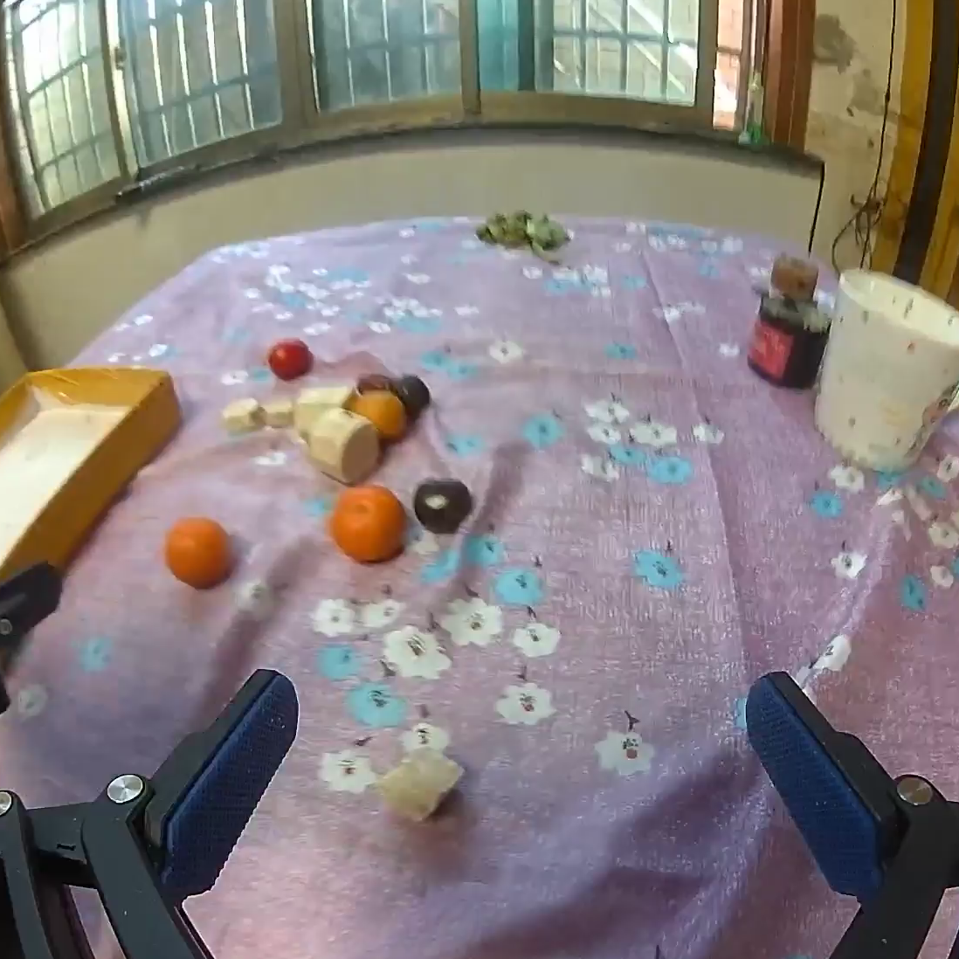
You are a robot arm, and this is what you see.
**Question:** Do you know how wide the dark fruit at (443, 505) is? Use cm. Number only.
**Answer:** 2.8

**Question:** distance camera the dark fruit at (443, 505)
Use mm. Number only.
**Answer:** 251

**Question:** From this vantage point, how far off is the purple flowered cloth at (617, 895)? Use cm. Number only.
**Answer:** 13.9

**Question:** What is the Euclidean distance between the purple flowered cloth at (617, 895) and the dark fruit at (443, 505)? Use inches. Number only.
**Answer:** 7.2

